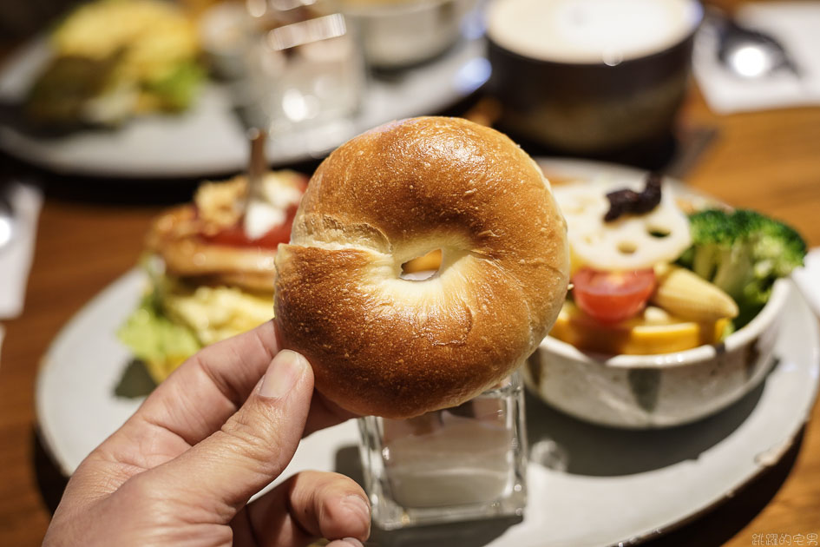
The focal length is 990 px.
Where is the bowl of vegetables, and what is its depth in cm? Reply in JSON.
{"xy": [659, 299], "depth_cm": 46.0}
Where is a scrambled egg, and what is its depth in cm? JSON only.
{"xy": [217, 310], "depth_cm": 55.5}
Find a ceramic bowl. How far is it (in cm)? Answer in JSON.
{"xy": [657, 376], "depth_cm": 44.1}
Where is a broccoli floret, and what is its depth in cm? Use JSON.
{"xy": [742, 254], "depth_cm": 46.0}
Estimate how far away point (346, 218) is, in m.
0.381
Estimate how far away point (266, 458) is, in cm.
38.3
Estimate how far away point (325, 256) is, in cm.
37.9
